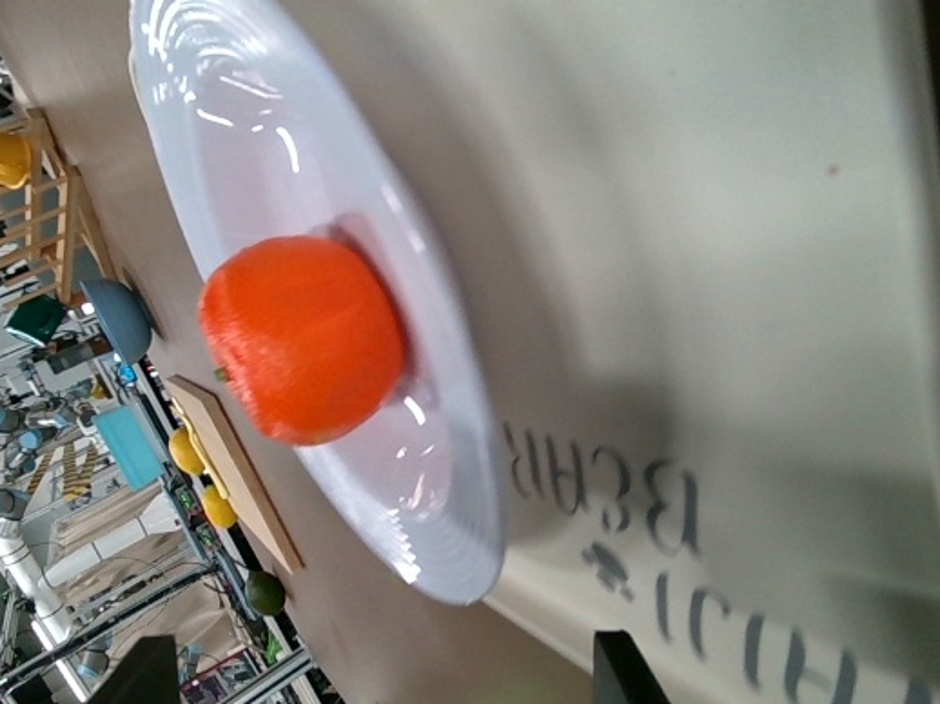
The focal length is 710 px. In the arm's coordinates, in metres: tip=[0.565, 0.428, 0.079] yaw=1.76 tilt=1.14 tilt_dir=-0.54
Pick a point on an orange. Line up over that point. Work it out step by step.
Orange: pixel (305, 338)
Spot straight below the gripper: (613, 486)
Error right in the image ≈ -0.092 m
Error up in the image ≈ 0.006 m
Image right, in the arm's axes = (cos(yaw), sin(yaw)) = (cos(1.76), sin(1.76)) = (-0.188, 0.982)
Image up, in the arm's axes = (-sin(yaw), cos(yaw)) = (-0.982, -0.188)
Move = error right × image right + error up × image up = -0.092 × (-0.188, 0.982) + 0.006 × (-0.982, -0.188) = (0.011, -0.091) m
New position = tip + move = (0.565, 0.428) + (0.011, -0.091) = (0.576, 0.337) m
Length of the move = √(0.011² + (-0.091)²) = 0.092 m
Lined up to begin with (within 0.02 m)? 0.092 ≥ 0.02, so no
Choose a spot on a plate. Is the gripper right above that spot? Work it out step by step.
Plate: pixel (294, 147)
Spot straight below the gripper: (613, 486)
Error right in the image ≈ -0.156 m
Error up in the image ≈ 0.030 m
Image right, in the arm's axes = (cos(yaw), sin(yaw)) = (cos(1.76), sin(1.76)) = (-0.188, 0.982)
Image up, in the arm's axes = (-sin(yaw), cos(yaw)) = (-0.982, -0.188)
Move = error right × image right + error up × image up = -0.156 × (-0.188, 0.982) + 0.030 × (-0.982, -0.188) = (0.000, -0.159) m
New position = tip + move = (0.565, 0.428) + (0.000, -0.159) = (0.565, 0.269) m
Length of the move = √(0.000² + (-0.159)²) = 0.159 m
Lined up (within 0.02 m)? 0.159 ≥ 0.02, so no
